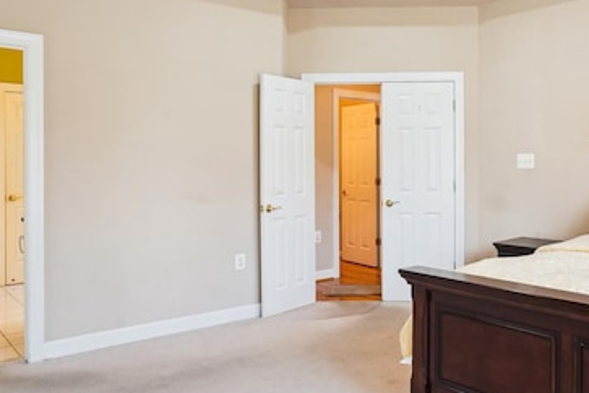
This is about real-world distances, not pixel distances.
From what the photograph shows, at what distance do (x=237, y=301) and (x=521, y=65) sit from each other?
300cm

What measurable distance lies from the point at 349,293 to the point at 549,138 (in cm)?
235

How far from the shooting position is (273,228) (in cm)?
473

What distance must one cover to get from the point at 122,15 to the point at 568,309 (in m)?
3.43

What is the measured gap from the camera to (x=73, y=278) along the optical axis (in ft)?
13.0

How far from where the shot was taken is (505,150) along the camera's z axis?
461cm

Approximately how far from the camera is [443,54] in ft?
15.9

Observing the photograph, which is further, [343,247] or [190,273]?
[343,247]

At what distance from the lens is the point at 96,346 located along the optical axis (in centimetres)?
404

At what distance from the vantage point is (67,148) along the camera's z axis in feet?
12.8

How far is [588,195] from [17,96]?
5.63m

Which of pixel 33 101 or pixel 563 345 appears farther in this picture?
pixel 33 101

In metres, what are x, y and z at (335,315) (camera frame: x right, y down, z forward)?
(0.34, 0.95, 4.62)

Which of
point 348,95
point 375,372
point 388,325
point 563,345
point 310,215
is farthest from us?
point 348,95

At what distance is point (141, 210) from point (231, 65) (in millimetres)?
1301

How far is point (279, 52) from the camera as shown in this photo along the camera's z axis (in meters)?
4.82

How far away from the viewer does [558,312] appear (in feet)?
6.53

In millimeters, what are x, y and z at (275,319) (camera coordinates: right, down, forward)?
(-135, 958, 4622)

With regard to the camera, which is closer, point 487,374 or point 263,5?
point 487,374

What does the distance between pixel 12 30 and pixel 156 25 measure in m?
0.91

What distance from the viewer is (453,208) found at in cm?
488

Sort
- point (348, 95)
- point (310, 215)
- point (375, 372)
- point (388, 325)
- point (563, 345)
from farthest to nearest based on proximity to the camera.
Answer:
point (348, 95)
point (310, 215)
point (388, 325)
point (375, 372)
point (563, 345)

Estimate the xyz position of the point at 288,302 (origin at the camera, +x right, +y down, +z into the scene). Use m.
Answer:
(-0.04, 0.88, 4.86)
